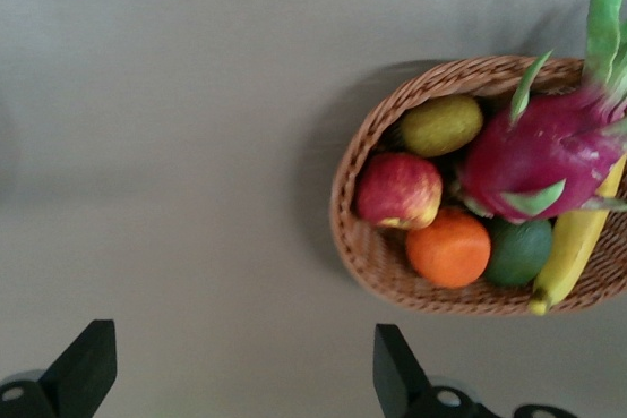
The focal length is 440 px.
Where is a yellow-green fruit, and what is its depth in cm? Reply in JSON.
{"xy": [444, 124], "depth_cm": 35.2}
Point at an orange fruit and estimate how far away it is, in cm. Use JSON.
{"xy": [448, 252], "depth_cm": 38.7}
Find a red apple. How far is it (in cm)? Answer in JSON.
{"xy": [398, 189], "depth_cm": 35.8}
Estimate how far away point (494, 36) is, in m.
0.393
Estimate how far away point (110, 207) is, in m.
0.437
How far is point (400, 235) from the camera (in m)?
0.445
